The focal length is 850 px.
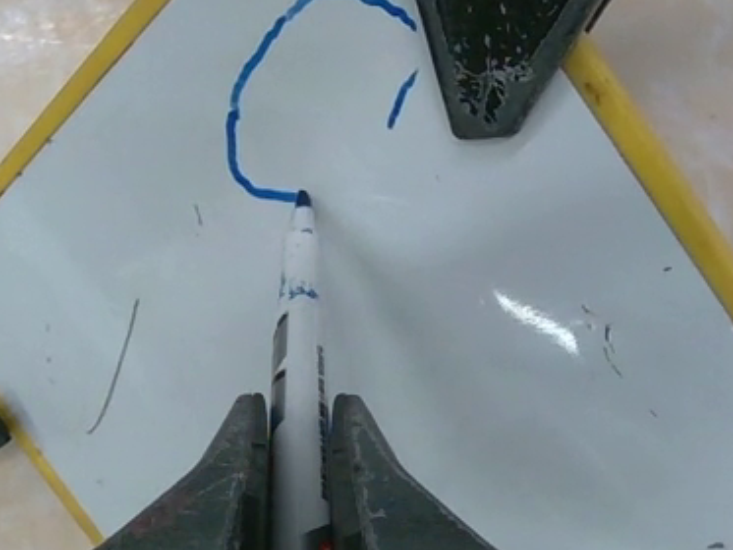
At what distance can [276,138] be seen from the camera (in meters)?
0.18

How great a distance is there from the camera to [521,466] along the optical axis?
18.6 cm

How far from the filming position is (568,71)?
0.15m

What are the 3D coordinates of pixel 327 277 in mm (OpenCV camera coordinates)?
(-9, 1, 190)

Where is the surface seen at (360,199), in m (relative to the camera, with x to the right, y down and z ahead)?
(-0.001, -0.016, 0.179)

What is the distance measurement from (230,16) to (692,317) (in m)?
0.11

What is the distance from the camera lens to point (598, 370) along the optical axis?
16.9 centimetres

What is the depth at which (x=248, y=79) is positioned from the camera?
7.07 inches

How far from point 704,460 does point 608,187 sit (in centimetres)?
5.8

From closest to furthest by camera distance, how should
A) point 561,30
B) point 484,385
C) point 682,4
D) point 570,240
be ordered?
1. point 561,30
2. point 570,240
3. point 484,385
4. point 682,4

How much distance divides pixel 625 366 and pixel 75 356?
0.15m

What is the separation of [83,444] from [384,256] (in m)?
0.13

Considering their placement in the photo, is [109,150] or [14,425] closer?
[109,150]

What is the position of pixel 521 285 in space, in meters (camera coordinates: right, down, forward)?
(0.030, 0.002, 0.170)

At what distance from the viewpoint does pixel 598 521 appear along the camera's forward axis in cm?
18.2

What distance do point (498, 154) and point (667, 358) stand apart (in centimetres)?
5.0

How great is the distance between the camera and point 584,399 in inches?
6.81

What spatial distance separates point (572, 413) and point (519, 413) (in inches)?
0.45

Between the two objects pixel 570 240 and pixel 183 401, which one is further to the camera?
pixel 183 401

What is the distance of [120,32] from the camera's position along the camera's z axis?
18.9 cm

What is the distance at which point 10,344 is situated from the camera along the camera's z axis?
9.83 inches

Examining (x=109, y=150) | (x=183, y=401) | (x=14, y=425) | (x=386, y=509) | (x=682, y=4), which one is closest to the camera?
(x=386, y=509)

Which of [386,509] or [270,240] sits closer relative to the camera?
[386,509]
